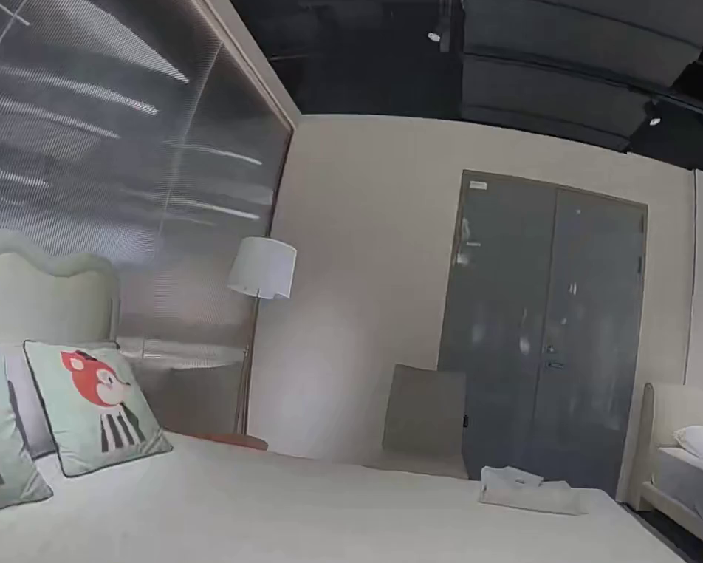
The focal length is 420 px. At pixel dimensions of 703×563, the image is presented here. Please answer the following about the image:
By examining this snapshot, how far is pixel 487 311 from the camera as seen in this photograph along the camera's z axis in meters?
2.795

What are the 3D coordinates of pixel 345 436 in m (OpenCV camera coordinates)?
(-0.068, 1.056, 2.790)

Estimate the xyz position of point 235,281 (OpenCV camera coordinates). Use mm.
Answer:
(-666, -24, 2408)

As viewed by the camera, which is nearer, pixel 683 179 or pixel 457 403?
pixel 457 403

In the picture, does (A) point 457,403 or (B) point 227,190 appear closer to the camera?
(A) point 457,403

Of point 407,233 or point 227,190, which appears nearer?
point 227,190

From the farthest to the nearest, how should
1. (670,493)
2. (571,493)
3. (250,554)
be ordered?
(670,493) → (571,493) → (250,554)

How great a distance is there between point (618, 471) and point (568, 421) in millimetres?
569

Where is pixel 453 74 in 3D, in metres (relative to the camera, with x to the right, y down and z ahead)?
(0.725, -1.760, 3.245)

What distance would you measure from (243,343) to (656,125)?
3.706 m

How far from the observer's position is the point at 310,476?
1119 mm

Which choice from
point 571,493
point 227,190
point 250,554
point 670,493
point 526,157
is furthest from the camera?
point 526,157

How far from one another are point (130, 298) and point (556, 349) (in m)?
2.606

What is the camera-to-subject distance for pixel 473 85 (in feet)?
8.941

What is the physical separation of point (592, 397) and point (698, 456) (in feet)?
2.872

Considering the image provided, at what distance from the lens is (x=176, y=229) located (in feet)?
7.235

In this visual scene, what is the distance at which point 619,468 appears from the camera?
235.0 cm

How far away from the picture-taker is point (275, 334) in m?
3.042

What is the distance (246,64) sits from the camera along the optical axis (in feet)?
8.449

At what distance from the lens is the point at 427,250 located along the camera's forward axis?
2972mm

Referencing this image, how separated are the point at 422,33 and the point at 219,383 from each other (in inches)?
127.30

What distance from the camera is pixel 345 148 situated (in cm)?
328.9

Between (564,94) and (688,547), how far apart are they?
2.978 metres
